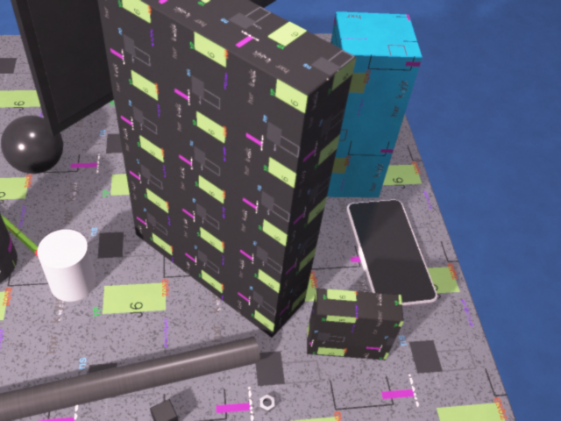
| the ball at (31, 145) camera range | 27 in |
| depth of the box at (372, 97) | 25 in |
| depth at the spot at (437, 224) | 29 in |
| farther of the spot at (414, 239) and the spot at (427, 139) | The spot at (427, 139) |
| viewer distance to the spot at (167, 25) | 17 in |
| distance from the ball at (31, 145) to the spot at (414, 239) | 17 in |
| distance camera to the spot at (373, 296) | 22 in |
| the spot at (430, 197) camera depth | 30 in |
